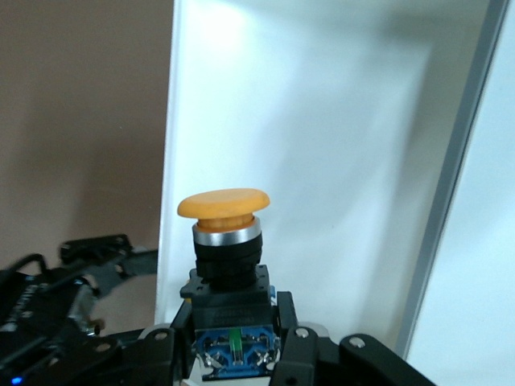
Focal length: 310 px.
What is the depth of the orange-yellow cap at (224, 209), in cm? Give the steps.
Real span ~ 3.6 cm
Edges: (180, 215), (267, 205)
Apparent span = sqrt((267 - 180)**2 + (215 - 205)**2) = 88 px
Distance = focal length * real span / apparent span = 310 * 3.6 / 88 = 12.7 cm
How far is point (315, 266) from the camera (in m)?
0.246
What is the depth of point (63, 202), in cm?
44.8
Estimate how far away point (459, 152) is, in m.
0.182
